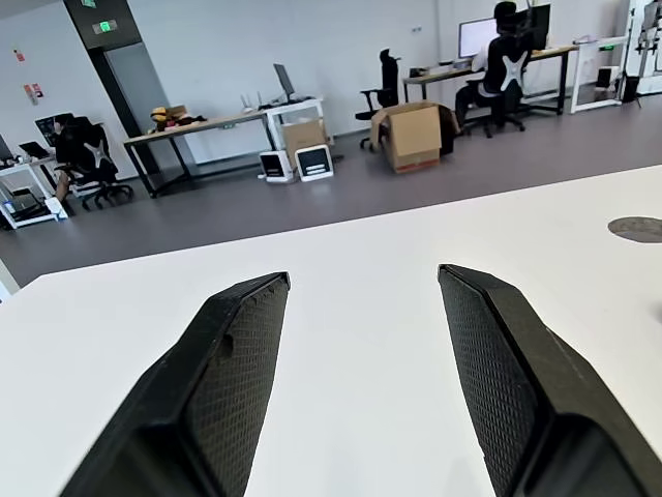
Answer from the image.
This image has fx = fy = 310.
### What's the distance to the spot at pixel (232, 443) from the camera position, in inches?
Roughly 2.5 inches.

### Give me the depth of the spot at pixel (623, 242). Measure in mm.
Maybe 304 millimetres.

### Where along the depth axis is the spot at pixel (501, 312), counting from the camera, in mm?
64 millimetres, roughly.

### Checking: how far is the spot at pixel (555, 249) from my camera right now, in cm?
It's roughly 31.5 centimetres from the lens.

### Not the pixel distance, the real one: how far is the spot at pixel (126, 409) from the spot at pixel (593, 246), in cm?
Roughly 38.2 centimetres.

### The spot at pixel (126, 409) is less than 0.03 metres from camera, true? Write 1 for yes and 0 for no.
0

